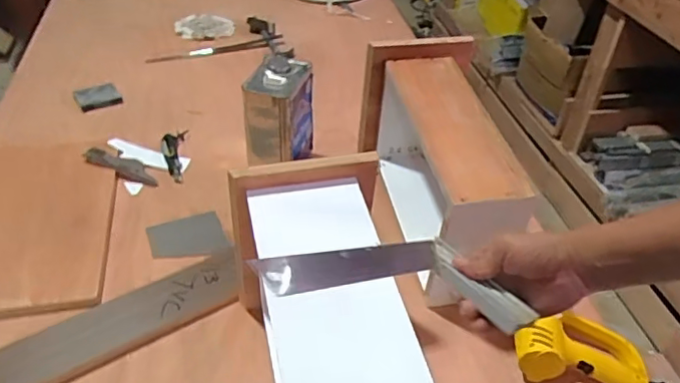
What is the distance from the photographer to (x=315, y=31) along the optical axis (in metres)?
1.881

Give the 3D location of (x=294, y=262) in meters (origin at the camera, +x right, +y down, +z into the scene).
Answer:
(-0.038, 0.059, 0.480)

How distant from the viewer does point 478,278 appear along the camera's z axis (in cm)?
56.5

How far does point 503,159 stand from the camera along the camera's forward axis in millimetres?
912

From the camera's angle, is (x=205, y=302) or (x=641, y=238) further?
(x=205, y=302)

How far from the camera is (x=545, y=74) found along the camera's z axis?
1.901m

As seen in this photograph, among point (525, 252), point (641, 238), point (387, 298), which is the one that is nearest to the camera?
point (641, 238)

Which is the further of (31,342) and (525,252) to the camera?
(31,342)

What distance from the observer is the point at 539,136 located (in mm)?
1933

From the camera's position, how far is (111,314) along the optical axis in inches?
37.57

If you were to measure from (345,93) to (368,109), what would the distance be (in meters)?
0.410

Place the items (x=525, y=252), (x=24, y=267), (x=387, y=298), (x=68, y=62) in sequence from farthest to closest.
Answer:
(x=68, y=62) > (x=24, y=267) > (x=387, y=298) > (x=525, y=252)

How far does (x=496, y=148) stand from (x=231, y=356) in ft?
1.793

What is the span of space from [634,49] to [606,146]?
27.6 centimetres

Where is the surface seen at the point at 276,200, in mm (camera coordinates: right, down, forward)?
(-88, 12, 798)

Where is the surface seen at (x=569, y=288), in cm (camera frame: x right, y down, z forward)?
(21.3, 9.0, 53.0)

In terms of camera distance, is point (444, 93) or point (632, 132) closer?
point (444, 93)

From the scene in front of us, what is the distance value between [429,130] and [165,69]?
0.971 metres

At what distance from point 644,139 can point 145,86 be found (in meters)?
1.422

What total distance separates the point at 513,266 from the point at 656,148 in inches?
52.26

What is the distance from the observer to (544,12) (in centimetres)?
193.1

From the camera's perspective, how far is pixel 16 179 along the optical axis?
1.315 metres

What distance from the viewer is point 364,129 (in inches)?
48.38
